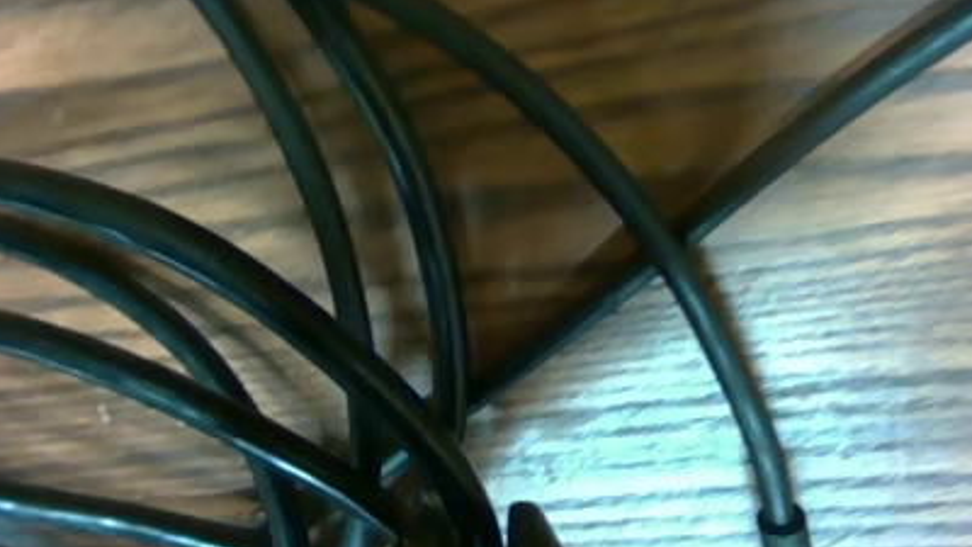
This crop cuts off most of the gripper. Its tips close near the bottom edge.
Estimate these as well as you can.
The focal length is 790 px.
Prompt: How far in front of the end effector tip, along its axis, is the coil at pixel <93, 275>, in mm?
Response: Approximately 23 millimetres

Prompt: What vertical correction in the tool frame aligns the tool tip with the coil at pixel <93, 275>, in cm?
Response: Up by 2.4 centimetres

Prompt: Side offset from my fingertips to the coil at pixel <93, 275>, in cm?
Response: Left by 5.5 centimetres

